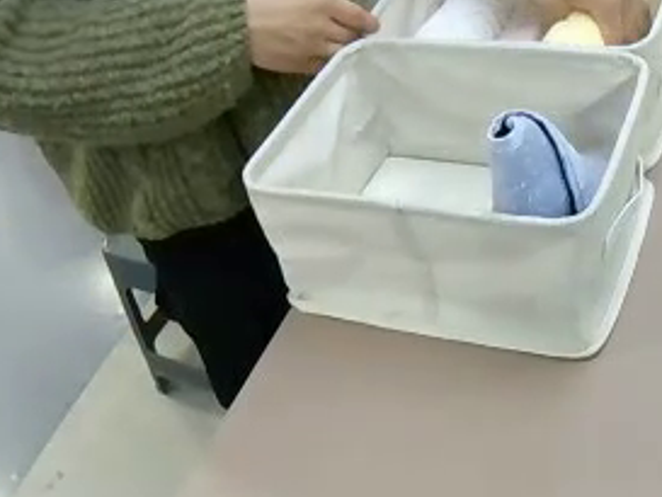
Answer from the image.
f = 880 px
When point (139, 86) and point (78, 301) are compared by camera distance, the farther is point (78, 301).
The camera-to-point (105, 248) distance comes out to 1.74m.
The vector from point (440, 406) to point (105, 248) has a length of 1.23m.
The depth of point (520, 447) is 0.60m.
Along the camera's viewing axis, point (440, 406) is 0.64m out.
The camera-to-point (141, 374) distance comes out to 1.99m.
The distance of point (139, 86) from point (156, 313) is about 1.28m.
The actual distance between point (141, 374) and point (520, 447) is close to 1.51m.
